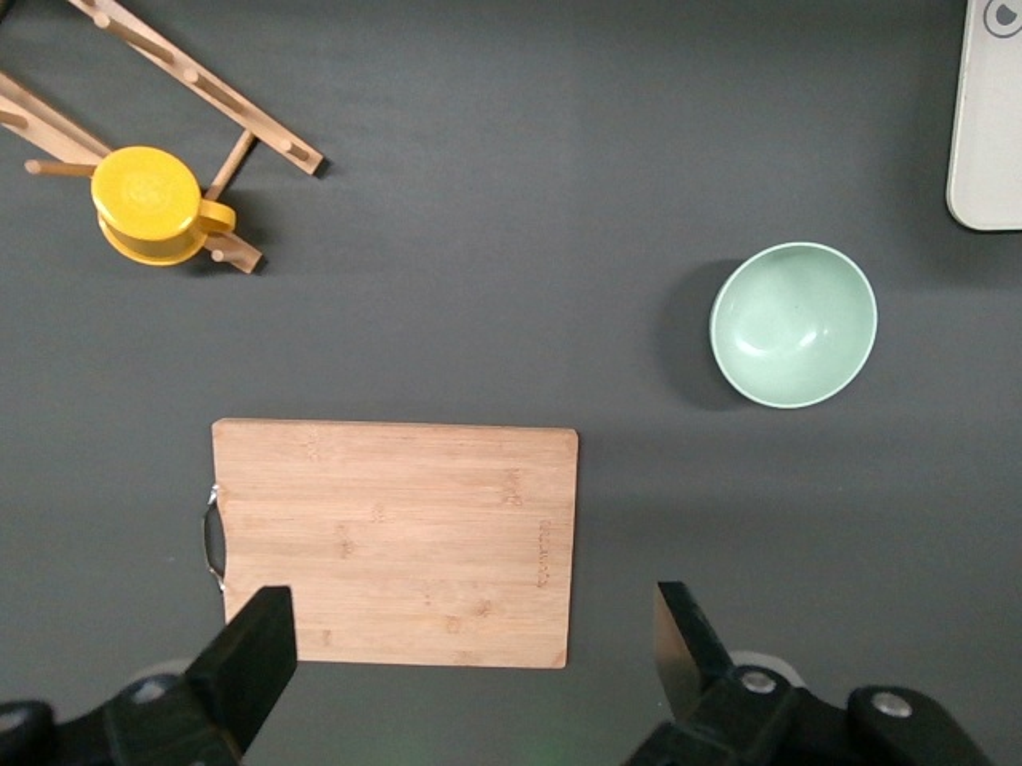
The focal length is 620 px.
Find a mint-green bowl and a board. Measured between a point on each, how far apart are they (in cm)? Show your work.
Mint-green bowl: pixel (792, 323), depth: about 54.0 cm
Board: pixel (395, 540), depth: about 57.8 cm
Offset across the image: about 40.7 cm
Depth offset = 57.8 - 54.0 = 3.8 cm
Straight-line distance = sqrt(offset across the image^2 + depth offset^2) = sqrt(40.7^2 + 3.8^2) = 40.9 cm
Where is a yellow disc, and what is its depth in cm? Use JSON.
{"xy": [146, 195], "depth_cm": 43.1}
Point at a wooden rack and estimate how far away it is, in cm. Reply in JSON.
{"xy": [202, 82], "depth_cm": 41.7}
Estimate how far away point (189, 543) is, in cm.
59.2
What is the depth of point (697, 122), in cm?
52.2
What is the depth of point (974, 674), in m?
0.62
